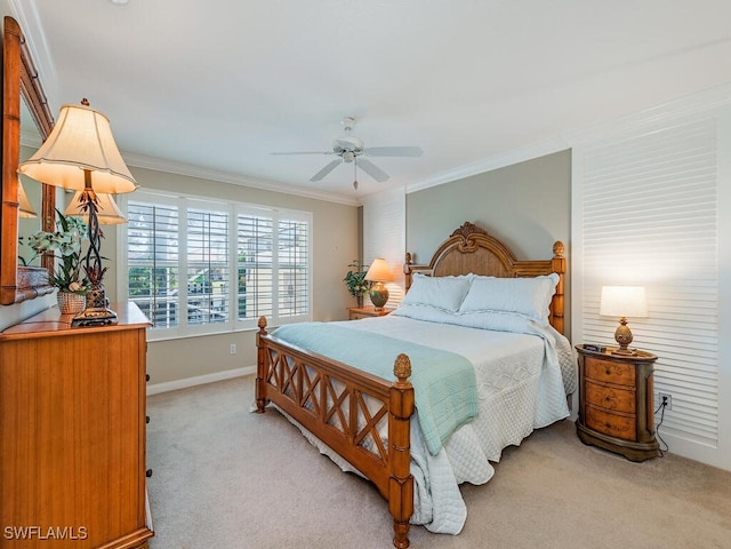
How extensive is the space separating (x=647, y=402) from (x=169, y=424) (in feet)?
12.5

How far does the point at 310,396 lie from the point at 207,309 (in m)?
2.24

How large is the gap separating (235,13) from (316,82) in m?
0.67

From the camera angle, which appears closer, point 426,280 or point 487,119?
point 487,119

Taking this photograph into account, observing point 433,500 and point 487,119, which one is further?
point 487,119

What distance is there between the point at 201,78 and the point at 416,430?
2.56m

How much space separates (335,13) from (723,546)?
128 inches

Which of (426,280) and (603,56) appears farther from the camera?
(426,280)

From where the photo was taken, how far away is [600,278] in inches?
117

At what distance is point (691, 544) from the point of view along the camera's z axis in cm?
167

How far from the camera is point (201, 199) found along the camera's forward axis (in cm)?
411

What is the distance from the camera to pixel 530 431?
260cm

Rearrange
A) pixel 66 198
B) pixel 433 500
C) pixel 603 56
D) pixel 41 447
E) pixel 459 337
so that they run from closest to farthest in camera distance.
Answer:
pixel 41 447 → pixel 433 500 → pixel 603 56 → pixel 459 337 → pixel 66 198

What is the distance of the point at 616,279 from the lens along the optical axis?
286cm

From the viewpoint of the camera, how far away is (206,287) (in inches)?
163

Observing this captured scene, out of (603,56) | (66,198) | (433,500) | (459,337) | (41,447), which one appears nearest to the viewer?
(41,447)

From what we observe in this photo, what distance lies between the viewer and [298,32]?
6.00 feet

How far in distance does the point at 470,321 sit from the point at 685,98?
2.31m

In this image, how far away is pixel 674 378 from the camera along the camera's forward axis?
2.58 meters

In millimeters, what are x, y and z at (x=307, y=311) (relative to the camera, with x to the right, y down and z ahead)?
(-869, 559, 5109)

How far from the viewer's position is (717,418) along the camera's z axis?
2385 mm

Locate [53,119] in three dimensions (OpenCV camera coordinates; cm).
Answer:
(-201, -100, 218)

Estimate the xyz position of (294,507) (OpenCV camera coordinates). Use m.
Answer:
(-0.41, 1.33, 1.94)
